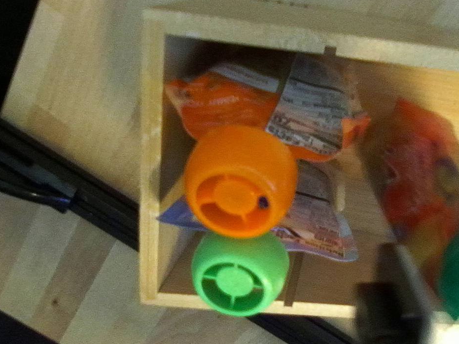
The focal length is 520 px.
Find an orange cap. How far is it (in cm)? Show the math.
Location: (241, 174)
Opposite edges: (185, 169), (294, 194)
Span in pixels = sqrt((294 - 185)**2 + (194 - 169)**2) = 112 px
Physical span ~ 3.2 cm
Distance from the camera = focal length * physical span / span in pixels = 520 * 3.2 / 112 = 14.9 cm
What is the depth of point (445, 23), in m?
0.269
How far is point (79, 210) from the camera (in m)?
0.334
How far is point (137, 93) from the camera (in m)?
0.310
